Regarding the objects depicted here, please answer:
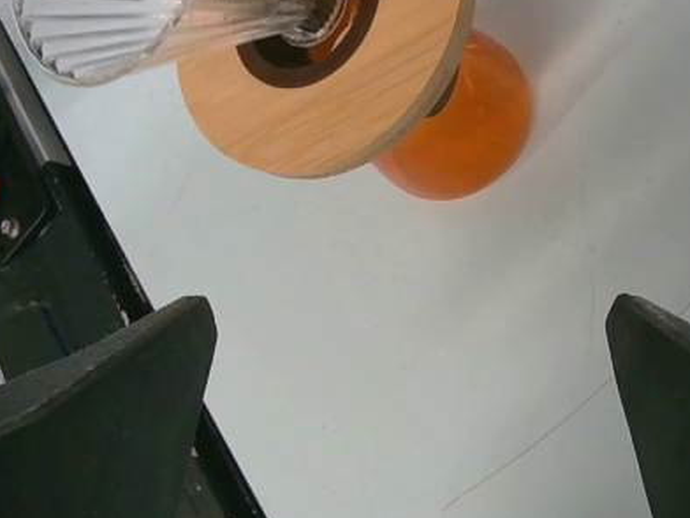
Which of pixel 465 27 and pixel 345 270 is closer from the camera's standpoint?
pixel 465 27

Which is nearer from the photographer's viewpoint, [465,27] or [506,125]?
[465,27]

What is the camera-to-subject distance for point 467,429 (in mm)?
342

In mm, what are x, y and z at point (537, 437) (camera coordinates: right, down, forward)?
(92, 85, 322)

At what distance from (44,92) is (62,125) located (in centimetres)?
3.9

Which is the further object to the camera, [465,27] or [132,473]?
[465,27]

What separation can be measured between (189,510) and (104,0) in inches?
12.12

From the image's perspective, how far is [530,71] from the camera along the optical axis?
343 mm

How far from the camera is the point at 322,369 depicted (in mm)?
391

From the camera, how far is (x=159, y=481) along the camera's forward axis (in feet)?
0.408

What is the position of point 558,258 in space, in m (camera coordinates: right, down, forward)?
(0.104, 0.000, 0.326)

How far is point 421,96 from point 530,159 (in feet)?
0.463

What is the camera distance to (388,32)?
22.3cm

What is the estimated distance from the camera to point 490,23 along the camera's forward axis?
0.358 m

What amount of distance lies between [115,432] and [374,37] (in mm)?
160

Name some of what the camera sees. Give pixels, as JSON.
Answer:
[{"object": "orange glass beaker", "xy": [460, 133]}]

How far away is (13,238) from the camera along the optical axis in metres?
0.533

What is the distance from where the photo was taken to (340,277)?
1.282 ft
